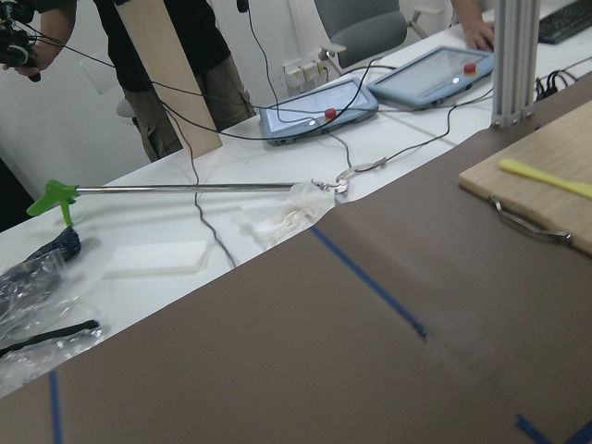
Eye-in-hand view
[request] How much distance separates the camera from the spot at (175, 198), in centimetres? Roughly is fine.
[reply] About 101 cm
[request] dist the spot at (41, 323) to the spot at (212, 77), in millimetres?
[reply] About 902 mm
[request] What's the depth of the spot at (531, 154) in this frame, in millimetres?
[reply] About 613 mm
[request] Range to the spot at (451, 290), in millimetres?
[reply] About 493 mm
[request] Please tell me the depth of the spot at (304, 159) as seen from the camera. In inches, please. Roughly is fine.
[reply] About 39 in
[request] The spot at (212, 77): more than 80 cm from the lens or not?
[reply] Yes
